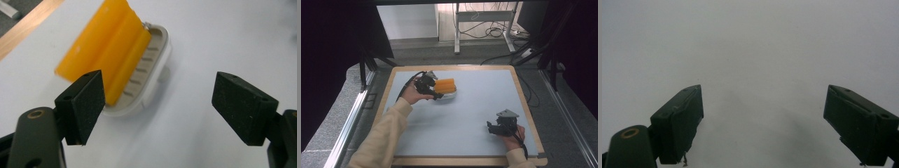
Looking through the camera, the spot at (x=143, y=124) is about 20.8 cm away.
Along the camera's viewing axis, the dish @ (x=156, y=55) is 19.4 cm out.
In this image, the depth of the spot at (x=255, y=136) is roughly 7.7 cm.
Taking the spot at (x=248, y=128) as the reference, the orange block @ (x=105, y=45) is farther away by 9.2 cm.
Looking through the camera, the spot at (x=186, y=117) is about 21.0 cm away.
